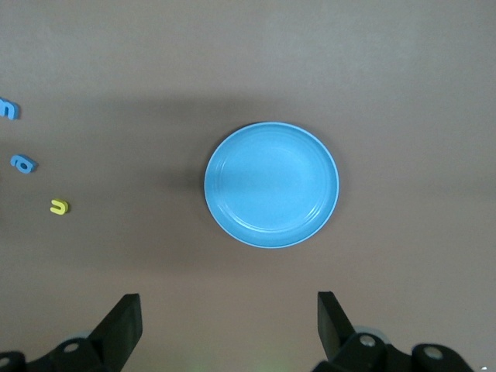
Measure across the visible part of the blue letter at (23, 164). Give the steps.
Real size ≈ 3.9 cm
Endpoints: (11, 157), (34, 170)
Size in pixels = √((34 - 11)² + (170 - 157)²) = 26 px
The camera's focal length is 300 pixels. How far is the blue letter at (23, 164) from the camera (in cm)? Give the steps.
Depth = focal length × real size / size in pixels = 300 × 3.9 / 26 = 45.0 cm
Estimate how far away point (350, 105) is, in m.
0.417
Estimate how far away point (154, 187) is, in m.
0.477
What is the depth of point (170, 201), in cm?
48.4
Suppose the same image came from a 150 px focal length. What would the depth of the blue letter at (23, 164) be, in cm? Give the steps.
Depth = focal length × real size / size in pixels = 150 × 3.9 / 26 = 22.5 cm
